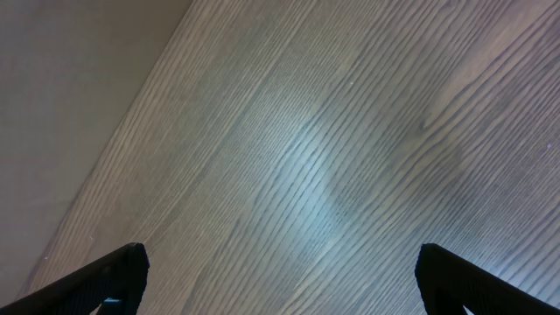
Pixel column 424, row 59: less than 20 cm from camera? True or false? False.
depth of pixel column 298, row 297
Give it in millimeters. Approx. 384 mm.
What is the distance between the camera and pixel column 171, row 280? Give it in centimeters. Approx. 43.4 cm.
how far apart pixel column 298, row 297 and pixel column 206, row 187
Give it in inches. Approx. 7.9 in.
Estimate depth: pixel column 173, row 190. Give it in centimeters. Approx. 43.3 cm.
